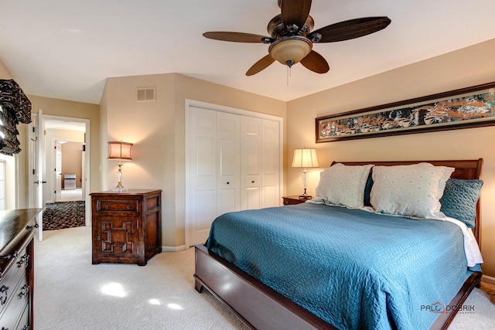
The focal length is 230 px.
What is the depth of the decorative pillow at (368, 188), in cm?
253.1
